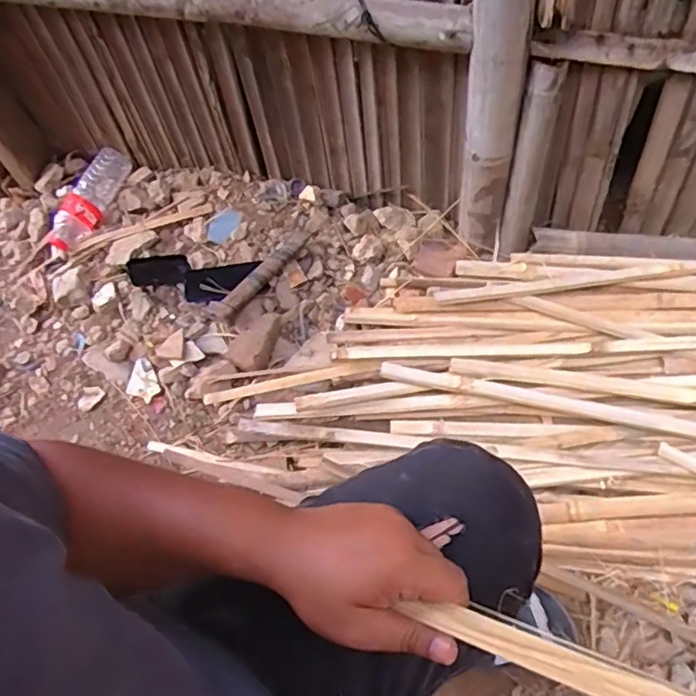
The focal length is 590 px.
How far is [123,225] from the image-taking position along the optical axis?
1176mm

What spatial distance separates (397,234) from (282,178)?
26.0cm

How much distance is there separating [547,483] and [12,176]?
4.133 ft

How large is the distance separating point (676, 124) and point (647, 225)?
0.188m

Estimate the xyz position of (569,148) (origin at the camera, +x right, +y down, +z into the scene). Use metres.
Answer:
(0.346, -0.312, 0.917)

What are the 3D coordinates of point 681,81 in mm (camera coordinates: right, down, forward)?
(461, -368, 811)

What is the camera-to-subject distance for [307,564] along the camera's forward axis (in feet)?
1.199

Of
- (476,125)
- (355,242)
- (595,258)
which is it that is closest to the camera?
(476,125)

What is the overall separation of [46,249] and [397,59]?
2.590 feet

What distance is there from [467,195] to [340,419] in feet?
1.417

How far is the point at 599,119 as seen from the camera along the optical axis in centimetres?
87.5

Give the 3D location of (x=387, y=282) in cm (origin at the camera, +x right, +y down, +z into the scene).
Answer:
(7.0, -11.6, 104.7)

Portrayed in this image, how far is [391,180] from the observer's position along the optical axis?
43.52 inches

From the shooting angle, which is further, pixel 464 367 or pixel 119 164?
pixel 119 164

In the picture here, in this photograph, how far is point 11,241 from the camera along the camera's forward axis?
4.168 ft

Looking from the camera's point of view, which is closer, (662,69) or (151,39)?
(662,69)

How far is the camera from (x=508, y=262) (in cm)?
100.1

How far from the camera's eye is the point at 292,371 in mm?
992

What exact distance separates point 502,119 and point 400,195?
0.267 metres

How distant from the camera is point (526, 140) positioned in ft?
2.891

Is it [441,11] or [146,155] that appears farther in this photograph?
[146,155]

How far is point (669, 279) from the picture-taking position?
3.079 ft

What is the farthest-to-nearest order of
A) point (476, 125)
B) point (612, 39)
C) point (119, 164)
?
point (119, 164) → point (476, 125) → point (612, 39)
